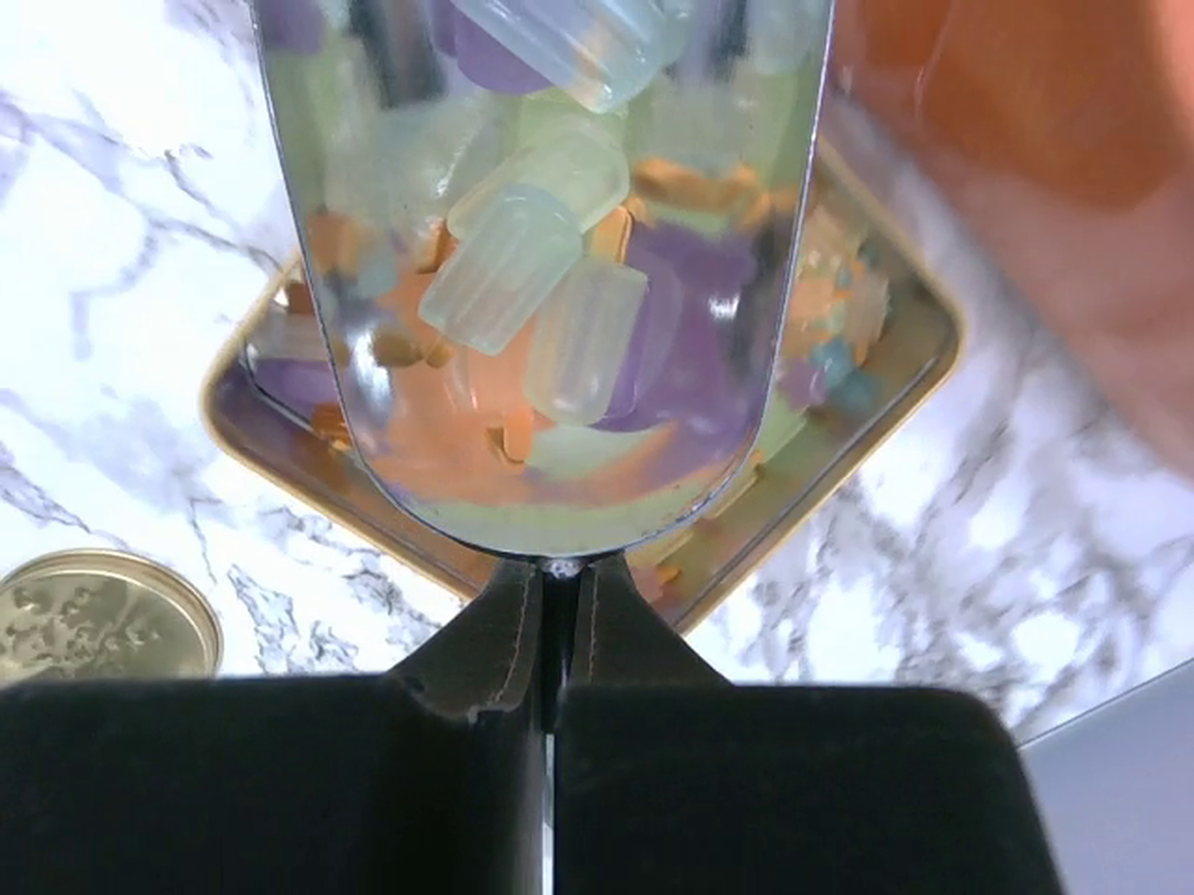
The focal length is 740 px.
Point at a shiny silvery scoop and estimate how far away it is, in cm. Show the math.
Location: (549, 222)
Opposite edges: (308, 278), (790, 278)
Apparent size = 790 − 308 = 482 px
Real size ≈ 6.3 cm
Distance = focal length × real size / apparent size = 740 × 6.3 / 482 = 9.7 cm
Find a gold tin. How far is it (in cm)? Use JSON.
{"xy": [702, 560], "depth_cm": 28.9}
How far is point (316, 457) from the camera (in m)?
0.246
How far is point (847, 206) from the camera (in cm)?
24.4
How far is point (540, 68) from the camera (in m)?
0.084
